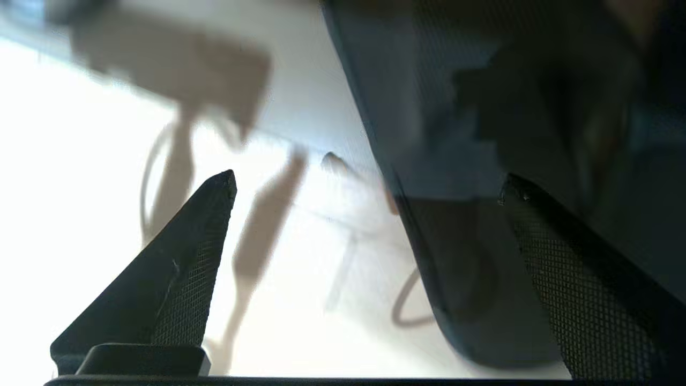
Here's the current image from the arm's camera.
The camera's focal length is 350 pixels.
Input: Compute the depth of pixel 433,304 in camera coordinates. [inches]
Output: 9.9 inches
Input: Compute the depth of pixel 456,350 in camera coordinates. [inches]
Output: 10.0 inches
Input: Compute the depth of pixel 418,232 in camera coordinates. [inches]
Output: 9.7 inches
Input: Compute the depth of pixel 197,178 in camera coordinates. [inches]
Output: 10.8 inches
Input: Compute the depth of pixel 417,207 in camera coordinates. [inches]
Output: 9.4 inches
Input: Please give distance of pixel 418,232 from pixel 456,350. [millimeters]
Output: 93 millimeters
